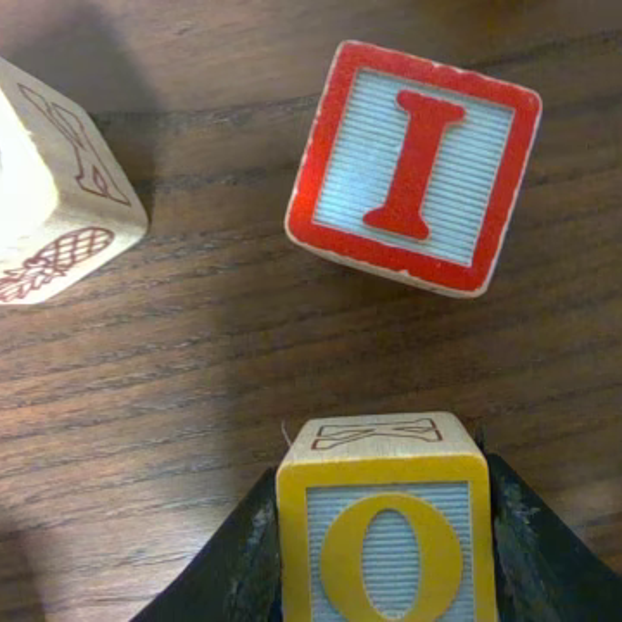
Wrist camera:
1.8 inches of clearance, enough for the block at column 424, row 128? yep
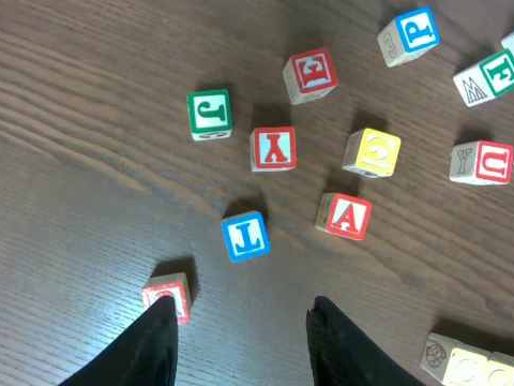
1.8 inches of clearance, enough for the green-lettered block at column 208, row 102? yep
